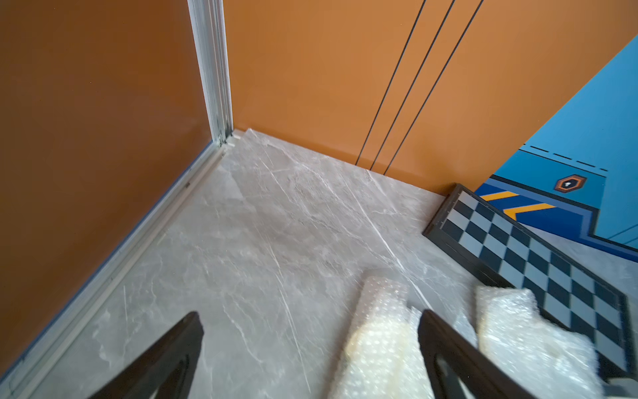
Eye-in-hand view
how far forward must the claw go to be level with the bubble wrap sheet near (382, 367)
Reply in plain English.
Approx. 8.2 cm.
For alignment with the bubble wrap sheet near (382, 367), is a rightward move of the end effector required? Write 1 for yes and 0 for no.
1
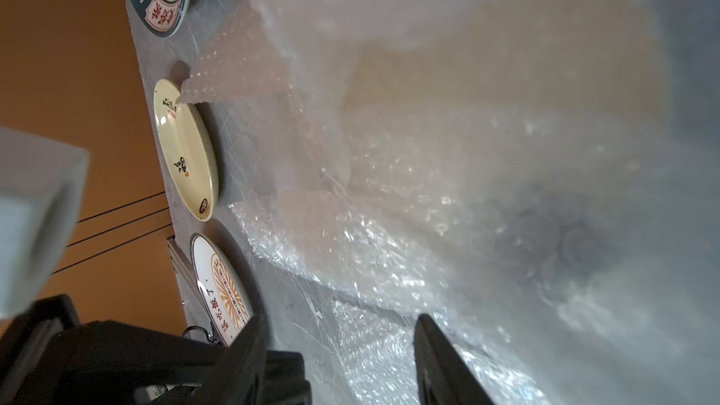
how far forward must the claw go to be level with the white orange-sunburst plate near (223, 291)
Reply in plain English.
Approx. 23.9 cm.
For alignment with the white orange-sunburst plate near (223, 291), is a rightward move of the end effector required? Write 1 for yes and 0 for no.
0
